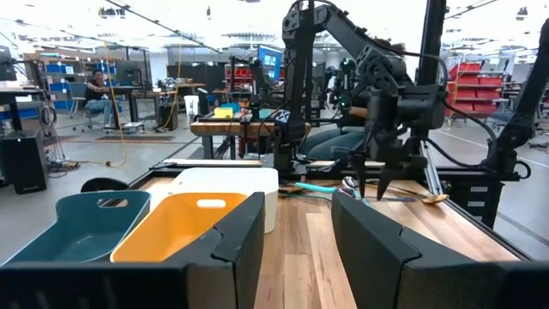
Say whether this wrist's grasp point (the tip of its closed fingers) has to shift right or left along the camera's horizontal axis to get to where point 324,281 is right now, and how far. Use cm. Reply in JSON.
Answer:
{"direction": "right", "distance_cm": 5.6}

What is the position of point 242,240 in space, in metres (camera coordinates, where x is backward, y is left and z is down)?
(-0.066, 0.008, 0.020)

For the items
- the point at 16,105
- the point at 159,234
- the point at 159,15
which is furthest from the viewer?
the point at 159,15

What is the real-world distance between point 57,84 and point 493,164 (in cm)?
619.9

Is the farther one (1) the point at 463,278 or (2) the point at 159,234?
(2) the point at 159,234

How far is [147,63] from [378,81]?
5.465 metres

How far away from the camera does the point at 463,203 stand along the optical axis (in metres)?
0.769

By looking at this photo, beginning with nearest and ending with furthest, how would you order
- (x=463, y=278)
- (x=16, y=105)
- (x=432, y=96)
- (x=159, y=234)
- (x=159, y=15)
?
1. (x=463, y=278)
2. (x=159, y=234)
3. (x=432, y=96)
4. (x=16, y=105)
5. (x=159, y=15)

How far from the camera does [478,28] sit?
4659 millimetres

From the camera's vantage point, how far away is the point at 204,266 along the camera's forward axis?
0.040 meters

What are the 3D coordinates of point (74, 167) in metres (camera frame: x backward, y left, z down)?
(-3.465, 2.543, 0.139)

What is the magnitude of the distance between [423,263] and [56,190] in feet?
11.856

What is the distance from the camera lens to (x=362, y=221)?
0.258 ft

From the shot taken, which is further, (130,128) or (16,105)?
(130,128)

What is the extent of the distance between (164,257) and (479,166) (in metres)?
0.858

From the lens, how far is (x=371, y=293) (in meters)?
0.074

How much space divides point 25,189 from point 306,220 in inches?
138.32

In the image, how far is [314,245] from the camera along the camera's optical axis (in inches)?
18.25

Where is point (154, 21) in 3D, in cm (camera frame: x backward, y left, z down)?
(-478.0, 210.5, -233.7)

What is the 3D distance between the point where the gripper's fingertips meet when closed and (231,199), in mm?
372

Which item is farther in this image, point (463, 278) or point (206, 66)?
point (206, 66)

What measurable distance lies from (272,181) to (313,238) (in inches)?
5.01

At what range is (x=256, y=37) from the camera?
16.265ft

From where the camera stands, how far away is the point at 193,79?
5.157 meters

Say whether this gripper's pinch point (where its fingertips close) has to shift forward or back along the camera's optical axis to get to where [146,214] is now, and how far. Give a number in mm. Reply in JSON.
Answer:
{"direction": "forward", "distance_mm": 318}

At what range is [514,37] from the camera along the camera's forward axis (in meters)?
4.649

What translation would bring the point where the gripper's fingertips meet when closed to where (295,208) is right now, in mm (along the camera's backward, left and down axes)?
(-489, -31, 91)
